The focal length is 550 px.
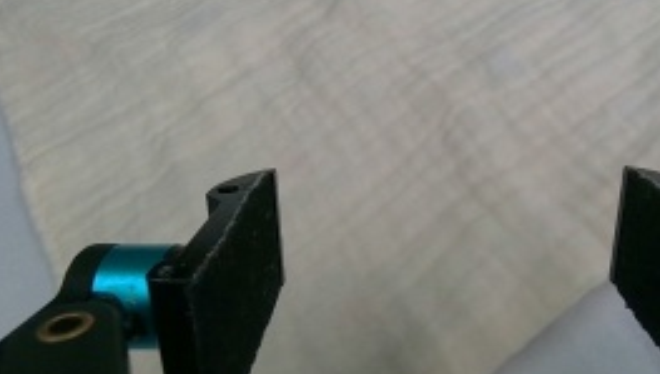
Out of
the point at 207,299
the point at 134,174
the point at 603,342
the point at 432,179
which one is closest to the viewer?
the point at 207,299

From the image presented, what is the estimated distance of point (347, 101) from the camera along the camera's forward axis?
0.180 metres

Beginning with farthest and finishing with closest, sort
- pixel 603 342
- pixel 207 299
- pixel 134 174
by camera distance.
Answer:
pixel 134 174 → pixel 603 342 → pixel 207 299

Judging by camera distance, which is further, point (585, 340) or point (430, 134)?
point (430, 134)

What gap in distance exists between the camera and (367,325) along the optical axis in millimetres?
137

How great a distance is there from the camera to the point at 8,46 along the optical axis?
0.792ft

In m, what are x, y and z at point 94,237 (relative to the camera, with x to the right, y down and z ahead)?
(-0.070, 0.015, 0.173)

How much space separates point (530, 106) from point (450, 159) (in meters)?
0.031

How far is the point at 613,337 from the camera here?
120 millimetres

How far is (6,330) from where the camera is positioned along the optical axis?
162 millimetres

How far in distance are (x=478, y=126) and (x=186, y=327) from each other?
0.118 metres

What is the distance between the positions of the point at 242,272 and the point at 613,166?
0.364 feet

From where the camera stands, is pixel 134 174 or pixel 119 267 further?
pixel 134 174

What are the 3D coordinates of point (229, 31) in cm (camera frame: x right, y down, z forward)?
(-3.8, -6.0, 21.4)

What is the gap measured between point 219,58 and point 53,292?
9.6cm

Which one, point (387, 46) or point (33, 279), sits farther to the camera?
point (387, 46)

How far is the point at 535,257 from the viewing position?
13.6 cm

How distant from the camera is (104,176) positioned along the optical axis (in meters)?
0.187

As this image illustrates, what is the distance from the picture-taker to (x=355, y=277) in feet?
0.475

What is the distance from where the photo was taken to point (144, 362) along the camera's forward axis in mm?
133

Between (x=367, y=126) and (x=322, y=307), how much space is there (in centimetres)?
6.0

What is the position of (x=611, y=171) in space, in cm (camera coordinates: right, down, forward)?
(7.8, -0.4, 14.3)

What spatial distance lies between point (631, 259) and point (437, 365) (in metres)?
0.055
